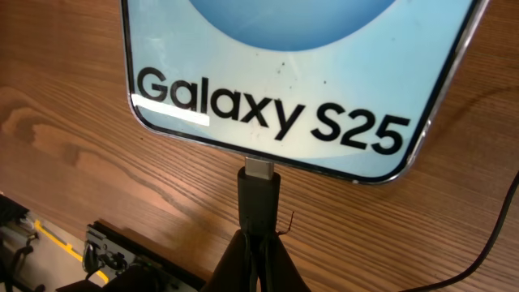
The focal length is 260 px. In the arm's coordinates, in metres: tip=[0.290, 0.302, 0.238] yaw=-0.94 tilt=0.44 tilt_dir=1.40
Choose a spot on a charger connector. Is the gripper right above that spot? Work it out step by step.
Charger connector: pixel (259, 195)
Spot straight below the gripper: (320, 151)
Error right in the image ≈ 0.003 m
Error up in the image ≈ 0.020 m, ignoring height (the point only appears below the landing spot because of the viewpoint)
Image right, in the arm's axes = (cos(yaw), sin(yaw)) = (cos(-0.94), sin(-0.94)) = (0.590, -0.808)
Image up, in the arm's axes = (-sin(yaw), cos(yaw)) = (0.808, 0.590)
Move = error right × image right + error up × image up = 0.003 × (0.590, -0.808) + 0.020 × (0.808, 0.590) = (0.018, 0.009) m
Target = tip + move = (0.290, 0.302) + (0.018, 0.009) = (0.308, 0.311) m
Length of the move = √(0.018² + 0.009²) = 0.02012 m
Lined up (within 0.02 m)? 0.02012 ≥ 0.02, so no
